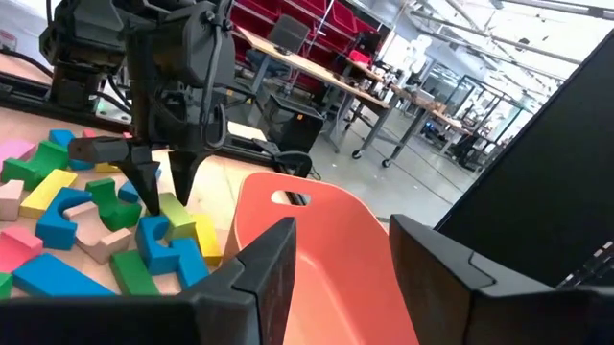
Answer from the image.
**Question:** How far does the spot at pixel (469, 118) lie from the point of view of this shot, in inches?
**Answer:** The spot at pixel (469, 118) sits about 200.8 inches away.

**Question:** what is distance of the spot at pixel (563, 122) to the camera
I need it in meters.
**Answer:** Somewhere near 1.098 meters.

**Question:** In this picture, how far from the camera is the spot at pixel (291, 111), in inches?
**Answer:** Around 91.2 inches.

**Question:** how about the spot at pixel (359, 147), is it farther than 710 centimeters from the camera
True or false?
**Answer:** False

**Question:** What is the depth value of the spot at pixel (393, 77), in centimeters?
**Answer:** That's 342.9 centimeters.

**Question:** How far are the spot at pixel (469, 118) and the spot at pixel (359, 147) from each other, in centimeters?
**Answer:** It's about 242.7 centimeters.

